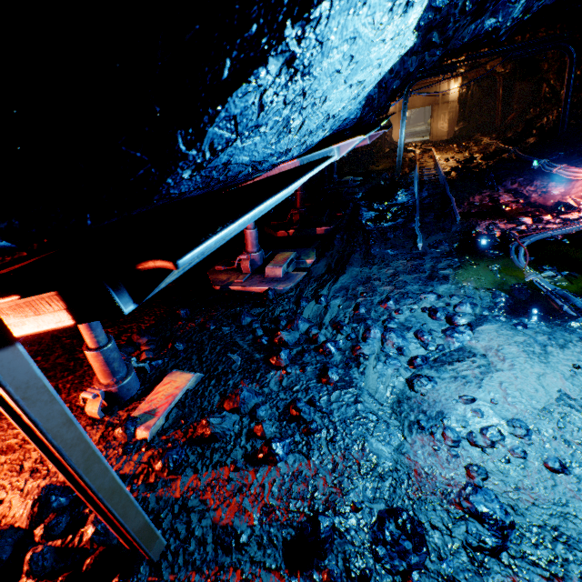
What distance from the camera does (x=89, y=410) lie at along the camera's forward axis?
9.64 feet

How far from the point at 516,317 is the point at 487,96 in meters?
21.8

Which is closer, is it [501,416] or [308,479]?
[308,479]

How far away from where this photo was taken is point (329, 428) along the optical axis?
2576mm

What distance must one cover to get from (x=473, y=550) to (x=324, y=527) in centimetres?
91

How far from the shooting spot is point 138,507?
5.53 feet

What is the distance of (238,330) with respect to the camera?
4.16 m

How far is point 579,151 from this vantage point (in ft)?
29.4

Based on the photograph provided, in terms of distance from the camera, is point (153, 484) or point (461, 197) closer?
point (153, 484)

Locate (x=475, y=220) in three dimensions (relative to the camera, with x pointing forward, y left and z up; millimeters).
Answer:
(6664, -4217, 1614)

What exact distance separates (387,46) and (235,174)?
2.60ft

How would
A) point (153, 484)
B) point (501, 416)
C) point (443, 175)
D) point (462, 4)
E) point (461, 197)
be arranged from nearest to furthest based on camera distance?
point (153, 484) → point (501, 416) → point (462, 4) → point (461, 197) → point (443, 175)

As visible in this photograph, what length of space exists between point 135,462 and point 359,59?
311 cm

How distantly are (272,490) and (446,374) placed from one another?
2.04m

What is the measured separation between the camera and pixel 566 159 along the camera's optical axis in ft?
29.0

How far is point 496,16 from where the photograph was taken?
12.7 ft

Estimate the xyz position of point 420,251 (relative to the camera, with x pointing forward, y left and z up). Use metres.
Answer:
(5.66, -2.52, 0.77)

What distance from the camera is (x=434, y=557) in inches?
69.9

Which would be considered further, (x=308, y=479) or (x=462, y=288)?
(x=462, y=288)

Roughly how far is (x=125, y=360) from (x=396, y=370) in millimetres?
3042

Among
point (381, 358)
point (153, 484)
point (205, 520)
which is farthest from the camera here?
point (381, 358)

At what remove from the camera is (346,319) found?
4.12m

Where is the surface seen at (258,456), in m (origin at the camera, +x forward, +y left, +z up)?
(2.35, 0.26, -1.34)
